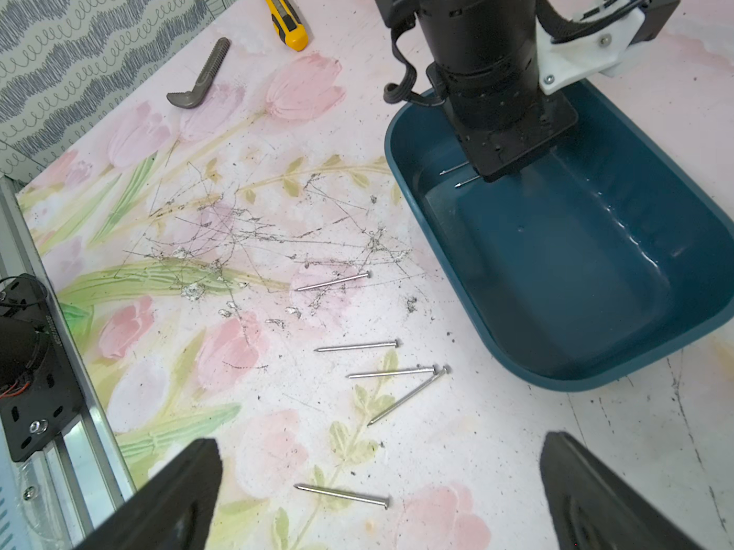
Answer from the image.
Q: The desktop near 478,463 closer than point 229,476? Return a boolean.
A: true
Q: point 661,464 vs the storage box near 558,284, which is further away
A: the storage box near 558,284
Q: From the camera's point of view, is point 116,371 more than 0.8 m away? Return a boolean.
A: false
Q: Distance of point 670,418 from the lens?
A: 0.24 m
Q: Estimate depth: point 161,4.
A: 0.53 m
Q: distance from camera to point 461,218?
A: 0.32 m
